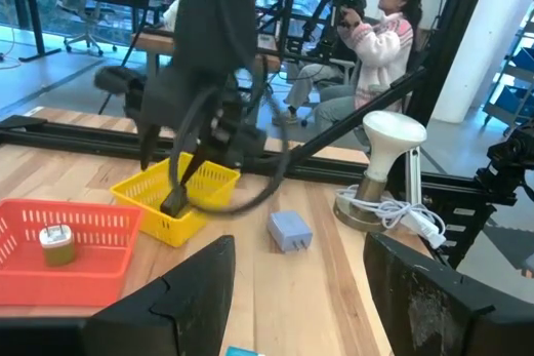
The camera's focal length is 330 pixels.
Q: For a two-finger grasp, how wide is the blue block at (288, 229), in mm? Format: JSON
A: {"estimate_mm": 48}
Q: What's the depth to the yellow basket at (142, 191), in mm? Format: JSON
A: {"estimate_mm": 469}
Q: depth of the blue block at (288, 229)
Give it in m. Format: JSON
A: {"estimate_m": 0.459}
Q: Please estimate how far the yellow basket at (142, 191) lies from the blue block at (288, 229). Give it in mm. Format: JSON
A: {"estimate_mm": 212}
